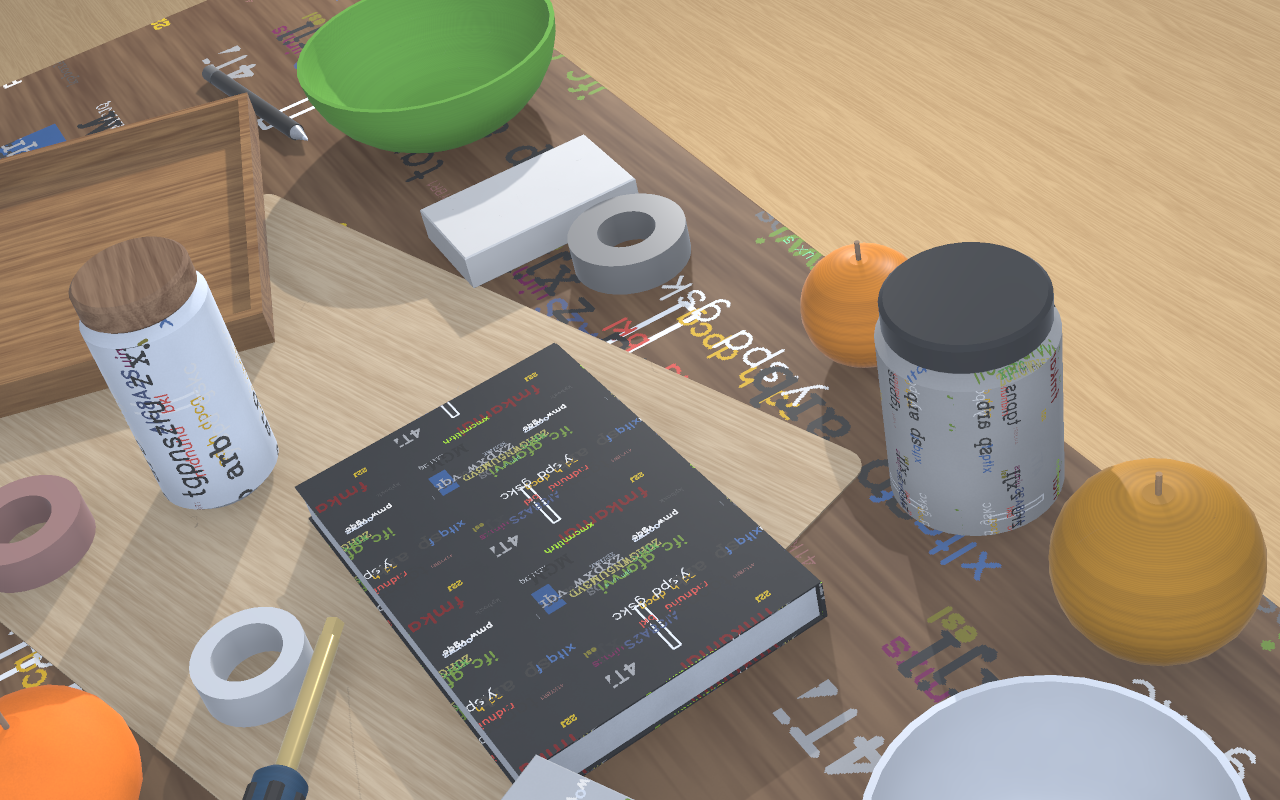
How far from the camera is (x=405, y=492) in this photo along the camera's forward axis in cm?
77.5

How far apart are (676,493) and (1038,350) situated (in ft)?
0.562

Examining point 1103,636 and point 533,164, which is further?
point 533,164

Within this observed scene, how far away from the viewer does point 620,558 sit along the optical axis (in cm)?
72.0

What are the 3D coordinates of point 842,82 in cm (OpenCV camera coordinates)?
(28.6, -44.9, 238.6)

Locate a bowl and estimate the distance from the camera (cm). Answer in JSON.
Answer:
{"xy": [427, 69], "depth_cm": 109.2}

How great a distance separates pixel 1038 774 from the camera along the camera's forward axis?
62.3cm

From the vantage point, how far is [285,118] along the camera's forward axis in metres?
1.075

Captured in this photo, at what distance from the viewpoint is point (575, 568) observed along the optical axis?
720 mm

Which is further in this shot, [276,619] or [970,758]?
[276,619]

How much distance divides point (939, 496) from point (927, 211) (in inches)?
57.73

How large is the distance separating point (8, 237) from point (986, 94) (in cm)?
155.7

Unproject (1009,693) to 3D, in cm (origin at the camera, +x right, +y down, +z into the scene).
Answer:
(13.6, 10.8, 62.3)

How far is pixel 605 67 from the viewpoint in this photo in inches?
99.77

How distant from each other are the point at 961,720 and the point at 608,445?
22.3 cm

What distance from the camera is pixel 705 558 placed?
0.711m

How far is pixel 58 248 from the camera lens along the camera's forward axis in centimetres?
102.1

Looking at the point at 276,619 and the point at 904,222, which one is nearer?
the point at 276,619
